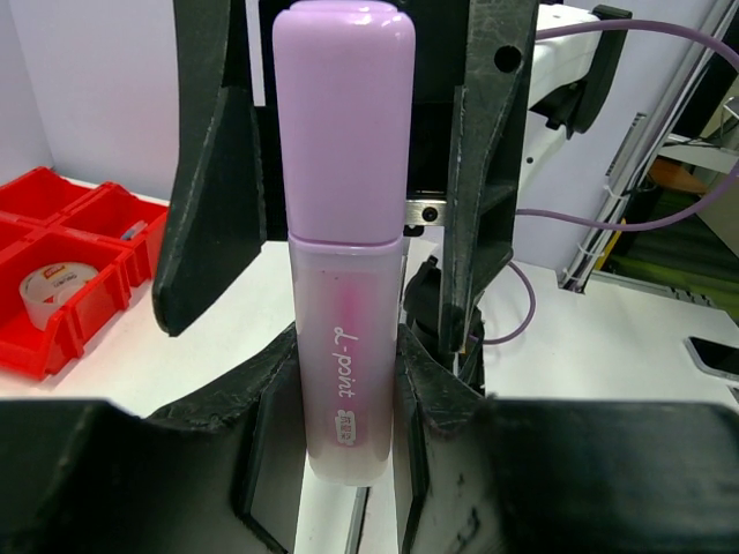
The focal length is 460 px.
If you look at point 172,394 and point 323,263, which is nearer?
point 323,263

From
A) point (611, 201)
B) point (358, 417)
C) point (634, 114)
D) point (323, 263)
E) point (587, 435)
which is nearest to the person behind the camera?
point (587, 435)

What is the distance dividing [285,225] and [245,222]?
1.32 inches

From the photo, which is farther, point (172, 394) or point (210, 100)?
point (172, 394)

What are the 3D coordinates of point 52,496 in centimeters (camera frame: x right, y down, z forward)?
(-2.3, 1.6, 3.3)

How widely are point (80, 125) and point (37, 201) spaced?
0.199 meters

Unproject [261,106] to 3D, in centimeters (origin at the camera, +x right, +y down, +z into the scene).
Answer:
(-3.4, -5.6, 14.4)

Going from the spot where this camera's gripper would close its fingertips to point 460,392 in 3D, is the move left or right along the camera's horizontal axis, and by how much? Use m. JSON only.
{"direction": "right", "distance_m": 0.023}

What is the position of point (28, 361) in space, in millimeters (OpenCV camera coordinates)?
(-355, 84, 467)

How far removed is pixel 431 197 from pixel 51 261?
597mm

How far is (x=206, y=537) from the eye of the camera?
0.062m

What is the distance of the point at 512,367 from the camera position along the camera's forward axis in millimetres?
632

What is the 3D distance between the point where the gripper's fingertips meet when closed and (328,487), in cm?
35.8

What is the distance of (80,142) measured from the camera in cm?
82.9

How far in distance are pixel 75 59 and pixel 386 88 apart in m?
0.893

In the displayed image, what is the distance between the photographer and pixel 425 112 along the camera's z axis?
159mm

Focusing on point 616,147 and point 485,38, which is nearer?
point 485,38

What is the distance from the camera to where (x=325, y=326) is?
0.317 ft

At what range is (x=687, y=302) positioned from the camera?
2.733 feet

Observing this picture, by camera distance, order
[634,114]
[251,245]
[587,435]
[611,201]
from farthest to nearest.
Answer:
[611,201] > [634,114] > [251,245] > [587,435]

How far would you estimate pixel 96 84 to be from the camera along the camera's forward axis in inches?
29.88

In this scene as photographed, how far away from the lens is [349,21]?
2.67 inches

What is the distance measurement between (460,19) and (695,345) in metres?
0.783

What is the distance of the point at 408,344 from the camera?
11.9cm

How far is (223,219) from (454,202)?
6.2 cm

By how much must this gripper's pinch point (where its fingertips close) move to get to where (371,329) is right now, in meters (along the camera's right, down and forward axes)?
(0.006, -0.006, -0.052)

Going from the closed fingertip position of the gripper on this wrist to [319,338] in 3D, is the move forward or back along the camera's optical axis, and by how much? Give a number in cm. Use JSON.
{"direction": "back", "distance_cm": 5.1}
